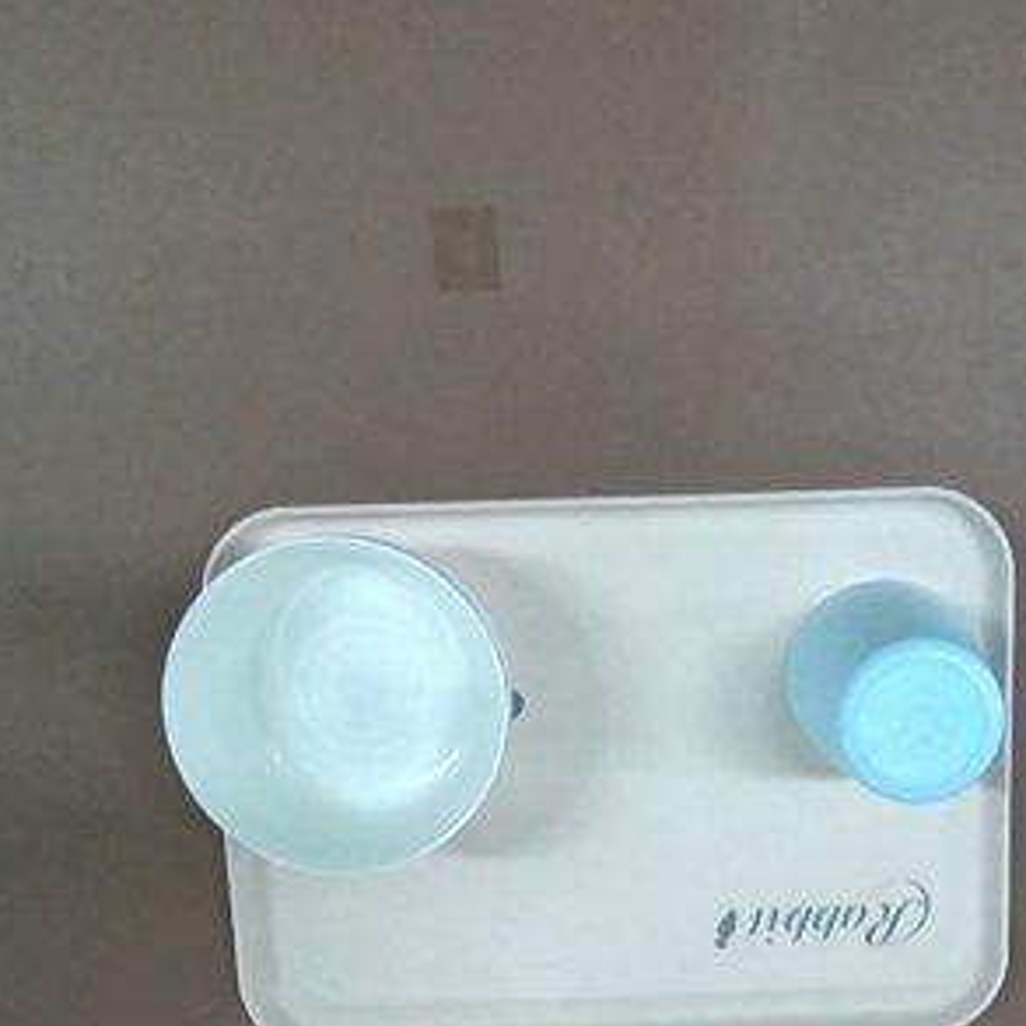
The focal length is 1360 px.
Query: Is the white bowl at 334,684 to the left or right of the light blue cup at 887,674 in the image?
Result: left
Query: Is the white bowl at 334,684 less wide than 0.09 metres? True or false?
Result: false
